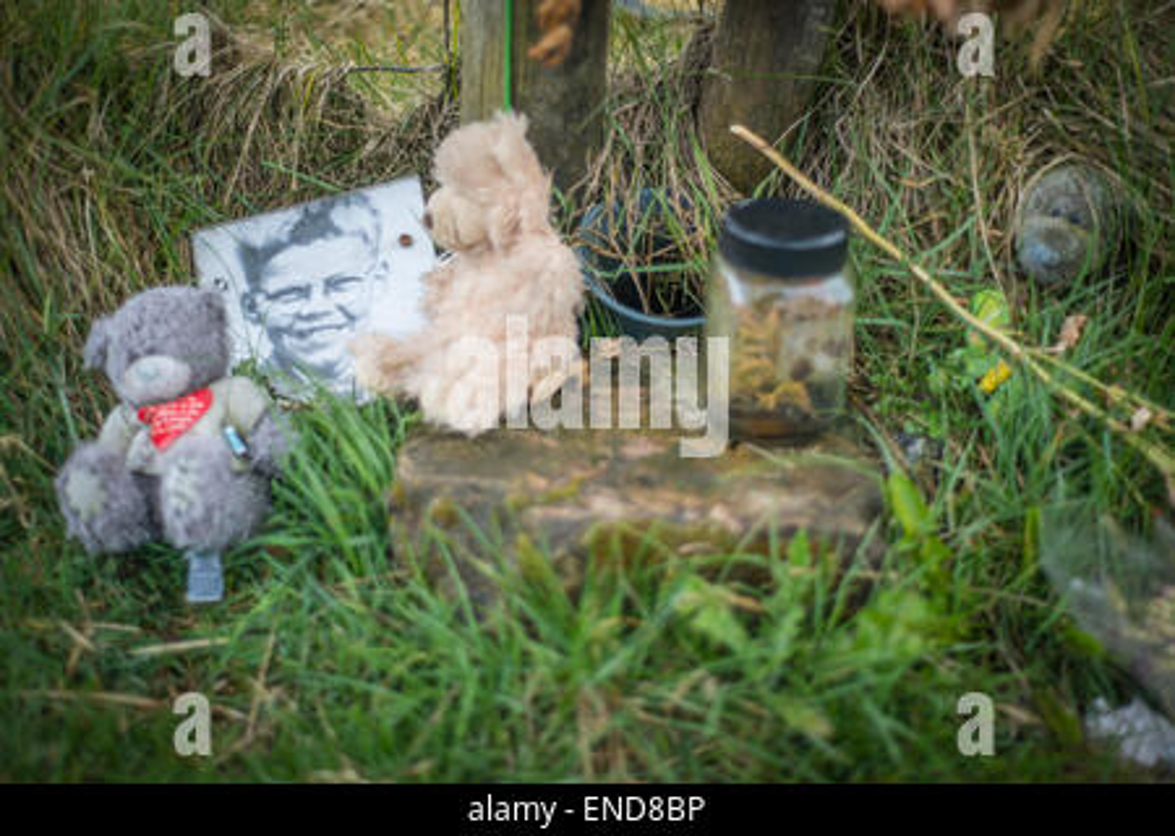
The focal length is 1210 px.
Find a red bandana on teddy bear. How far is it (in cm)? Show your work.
Location: (176, 416)
Endpoints: (150, 429), (210, 395)
Apparent size = sqrt((210 - 150)**2 + (429 - 395)**2) = 69 px
True size ~ 4.1 cm
Distance = focal length * true size / apparent size = 1210 * 4.1 / 69 = 71.9 cm
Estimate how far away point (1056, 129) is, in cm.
88.0
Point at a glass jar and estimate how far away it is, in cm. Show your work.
Location: (784, 317)
Endpoints: (779, 199), (784, 437)
Apparent size = sqrt((784 - 779)**2 + (437 - 199)**2) = 238 px
True size ~ 14.3 cm
Distance = focal length * true size / apparent size = 1210 * 14.3 / 238 = 72.7 cm
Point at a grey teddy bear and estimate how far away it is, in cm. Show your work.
Location: (173, 437)
Endpoints: (171, 288), (189, 599)
Apparent size = sqrt((189 - 171)**2 + (599 - 288)**2) = 312 px
True size ~ 18.6 cm
Distance = focal length * true size / apparent size = 1210 * 18.6 / 312 = 72.1 cm
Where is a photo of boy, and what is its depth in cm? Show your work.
Location: (319, 280)
Endpoints: (233, 327), (424, 231)
Apparent size = sqrt((424 - 233)**2 + (327 - 231)**2) = 214 px
True size ~ 15.9 cm
Distance = focal length * true size / apparent size = 1210 * 15.9 / 214 = 89.9 cm
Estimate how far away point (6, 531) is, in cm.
76.4
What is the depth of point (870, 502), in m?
0.712
